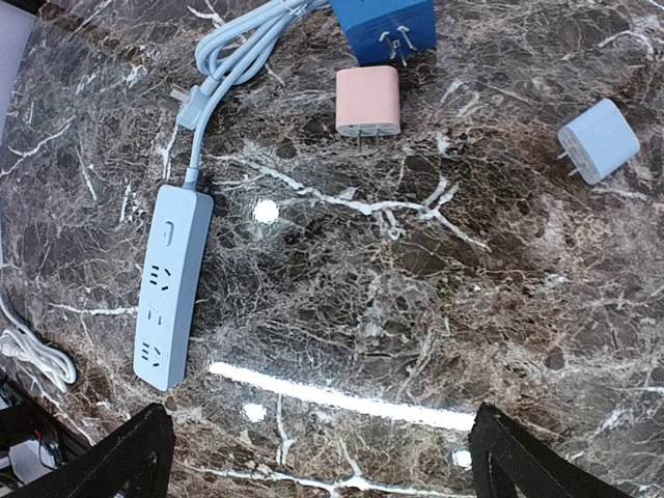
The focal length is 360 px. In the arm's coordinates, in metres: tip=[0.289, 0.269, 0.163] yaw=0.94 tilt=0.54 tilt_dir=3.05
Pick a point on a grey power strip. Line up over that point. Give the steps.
Grey power strip: at (183, 212)
Going straight down, the gripper lands at: (389, 327)
Offset right in the image: about -0.151 m
Offset up in the image: about 0.083 m
Image right, in the arm's axes = (cos(yaw), sin(yaw)) = (cos(0.94), sin(0.94)) = (0.590, 0.808)
Image up, in the arm's axes = (-sin(yaw), cos(yaw)) = (-0.808, 0.590)
Move = offset right * image right + offset up * image up = -0.151 * (0.590, 0.808) + 0.083 * (-0.808, 0.590) = (-0.156, -0.073) m
Goal = tip + move = (0.289, 0.269) + (-0.156, -0.073) = (0.133, 0.196) m
Length of the move = sqrt((-0.156)^2 + (-0.073)^2) = 0.172 m
Lined up before the move (within 0.02 m)? 0.172 >= 0.02, so no
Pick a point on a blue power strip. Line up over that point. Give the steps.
Blue power strip: at (386, 31)
Going straight down, the gripper lands at: (389, 327)
Offset right in the image: about 0.010 m
Offset up in the image: about 0.192 m
Image right, in the arm's axes = (cos(yaw), sin(yaw)) = (cos(0.94), sin(0.94)) = (0.590, 0.808)
Image up, in the arm's axes = (-sin(yaw), cos(yaw)) = (-0.808, 0.590)
Move = offset right * image right + offset up * image up = 0.010 * (0.590, 0.808) + 0.192 * (-0.808, 0.590) = (-0.149, 0.121) m
Goal = tip + move = (0.289, 0.269) + (-0.149, 0.121) = (0.140, 0.390) m
Length of the move = sqrt((-0.149)^2 + 0.121^2) = 0.192 m
Lined up before the move (within 0.02 m)? 0.192 >= 0.02, so no
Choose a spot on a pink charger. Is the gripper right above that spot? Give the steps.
Pink charger: at (367, 90)
Going straight down, the gripper lands at: (389, 327)
Offset right in the image: about -0.007 m
Offset up in the image: about 0.157 m
Image right, in the arm's axes = (cos(yaw), sin(yaw)) = (cos(0.94), sin(0.94)) = (0.590, 0.808)
Image up, in the arm's axes = (-sin(yaw), cos(yaw)) = (-0.808, 0.590)
Move = offset right * image right + offset up * image up = -0.007 * (0.590, 0.808) + 0.157 * (-0.808, 0.590) = (-0.131, 0.087) m
Goal = tip + move = (0.289, 0.269) + (-0.131, 0.087) = (0.158, 0.356) m
Length of the move = sqrt((-0.131)^2 + 0.087^2) = 0.157 m
Lined up (within 0.02 m)? 0.157 >= 0.02, so no
